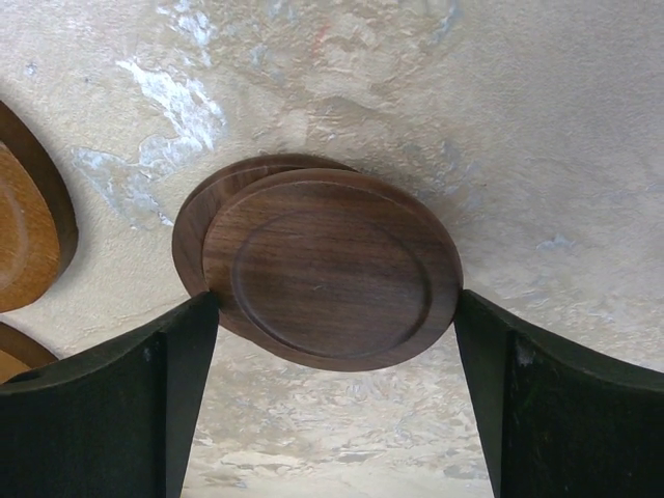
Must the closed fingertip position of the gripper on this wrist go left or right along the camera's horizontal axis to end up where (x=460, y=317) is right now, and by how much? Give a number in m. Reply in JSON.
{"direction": "right", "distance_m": 0.043}

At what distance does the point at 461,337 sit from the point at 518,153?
0.209 ft

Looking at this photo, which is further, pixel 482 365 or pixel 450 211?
pixel 450 211

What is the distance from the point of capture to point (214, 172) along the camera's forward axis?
0.428 ft

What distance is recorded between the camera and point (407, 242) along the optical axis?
127 millimetres

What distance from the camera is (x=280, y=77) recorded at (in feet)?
0.377

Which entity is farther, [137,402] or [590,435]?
[137,402]

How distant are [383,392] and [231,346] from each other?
0.265 feet

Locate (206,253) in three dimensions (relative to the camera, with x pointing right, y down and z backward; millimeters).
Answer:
(-45, 0, -138)

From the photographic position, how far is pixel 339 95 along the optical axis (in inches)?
4.64

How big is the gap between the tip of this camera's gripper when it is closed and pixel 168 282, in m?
0.070

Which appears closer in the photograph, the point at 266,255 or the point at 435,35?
the point at 435,35

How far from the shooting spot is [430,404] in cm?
21.5

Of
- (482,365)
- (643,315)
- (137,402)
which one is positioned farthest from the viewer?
(643,315)

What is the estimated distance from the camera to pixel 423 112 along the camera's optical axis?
0.395 feet

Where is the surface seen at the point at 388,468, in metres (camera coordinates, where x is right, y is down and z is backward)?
(0.032, 0.139, -0.262)

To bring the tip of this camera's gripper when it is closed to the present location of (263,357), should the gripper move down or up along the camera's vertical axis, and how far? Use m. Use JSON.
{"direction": "down", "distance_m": 0.033}

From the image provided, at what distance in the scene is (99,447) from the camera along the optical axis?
0.244 feet

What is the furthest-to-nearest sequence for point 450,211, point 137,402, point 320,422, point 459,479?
1. point 459,479
2. point 320,422
3. point 450,211
4. point 137,402

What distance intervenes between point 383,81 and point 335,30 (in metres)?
0.019

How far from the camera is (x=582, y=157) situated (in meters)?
0.128

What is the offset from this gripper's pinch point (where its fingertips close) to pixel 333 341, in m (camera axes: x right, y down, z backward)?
(-0.001, 0.017, -0.006)

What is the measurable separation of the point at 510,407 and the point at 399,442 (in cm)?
16.1

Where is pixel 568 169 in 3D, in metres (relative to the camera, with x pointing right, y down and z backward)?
(0.074, -0.027, -0.131)

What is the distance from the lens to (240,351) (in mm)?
192

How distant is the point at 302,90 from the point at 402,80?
0.094 feet
